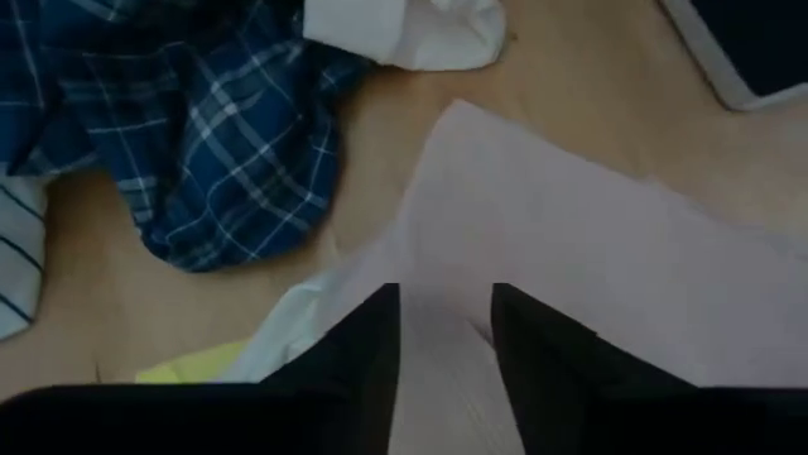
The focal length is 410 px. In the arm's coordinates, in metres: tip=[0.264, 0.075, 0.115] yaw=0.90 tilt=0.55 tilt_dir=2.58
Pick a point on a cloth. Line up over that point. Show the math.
Cloth: at (431, 36)
Spot straight below the gripper: (441, 304)
Offset right in the image ~ -0.005 m
Offset up in the image ~ 0.151 m
Image right, in the arm's axes = (cos(yaw), sin(yaw)) = (cos(0.90), sin(0.90)) = (0.622, 0.783)
Image up, in the arm's axes = (-sin(yaw), cos(yaw)) = (-0.783, 0.622)
Move = offset right * image right + offset up * image up = -0.005 * (0.622, 0.783) + 0.151 * (-0.783, 0.622) = (-0.121, 0.090) m
Target = tip + move = (0.264, 0.075) + (-0.121, 0.090) = (0.143, 0.165) m
Distance to move = sqrt((-0.121)**2 + 0.090**2) = 0.151 m
Lined up before moving (within 0.02 m)? 0.151 >= 0.02, so no
